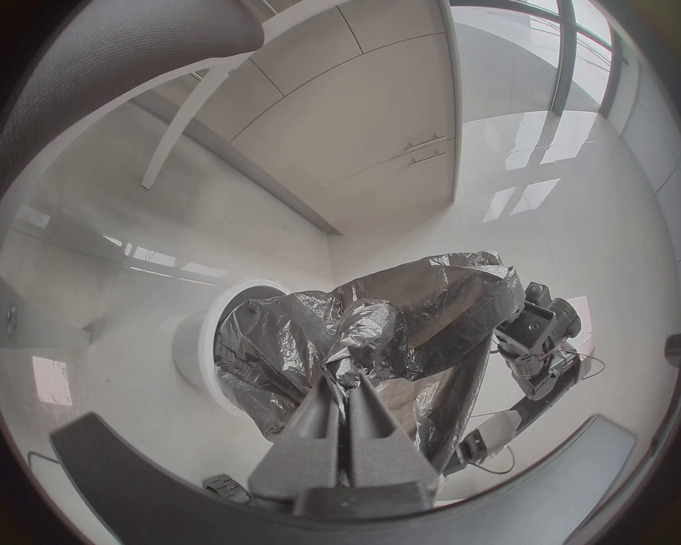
Which is more close to camera, pixel (x=327, y=240) or pixel (x=449, y=168)? Use a full sentence.
In this photo, of pixel (x=327, y=240) and pixel (x=449, y=168), the one closer to the camera is pixel (x=449, y=168).
Guess how far pixel (x=354, y=237) is from the lens. Use a full sentence.
Pixel (x=354, y=237) appears at a camera distance of 1089 mm.
If you stretched a string from pixel (x=431, y=186) straight to pixel (x=230, y=221), how long would it be? Use a full sentence.
distance from pixel (x=431, y=186) to pixel (x=230, y=221) is roughly 855 mm
